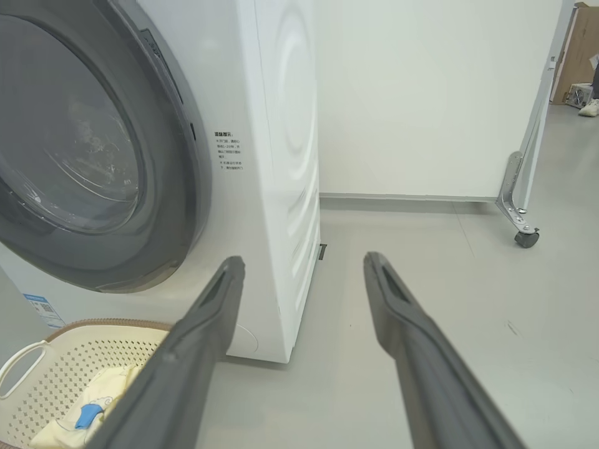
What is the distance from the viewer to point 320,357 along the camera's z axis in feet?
2.04

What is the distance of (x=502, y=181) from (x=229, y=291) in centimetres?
109.8

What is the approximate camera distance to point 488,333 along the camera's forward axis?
64.0 centimetres

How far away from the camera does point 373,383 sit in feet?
1.86

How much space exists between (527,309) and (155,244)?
777mm

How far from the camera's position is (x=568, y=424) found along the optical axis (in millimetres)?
479

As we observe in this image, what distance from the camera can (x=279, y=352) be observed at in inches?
22.31

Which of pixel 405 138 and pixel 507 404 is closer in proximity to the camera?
pixel 507 404

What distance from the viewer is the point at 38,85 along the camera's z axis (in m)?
0.41

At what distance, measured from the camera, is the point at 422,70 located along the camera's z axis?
833 millimetres

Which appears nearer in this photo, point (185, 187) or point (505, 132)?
point (185, 187)

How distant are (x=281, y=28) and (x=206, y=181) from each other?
0.715 ft

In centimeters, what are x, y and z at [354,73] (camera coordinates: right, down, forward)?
(15.3, -42.2, 86.3)

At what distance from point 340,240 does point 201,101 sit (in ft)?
2.26

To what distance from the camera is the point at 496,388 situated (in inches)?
21.24

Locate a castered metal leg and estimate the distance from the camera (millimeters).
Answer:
(521, 219), 894 millimeters

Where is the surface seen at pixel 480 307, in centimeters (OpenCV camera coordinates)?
(41.1, 19.1, 70.0)

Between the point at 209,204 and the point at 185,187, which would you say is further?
the point at 209,204
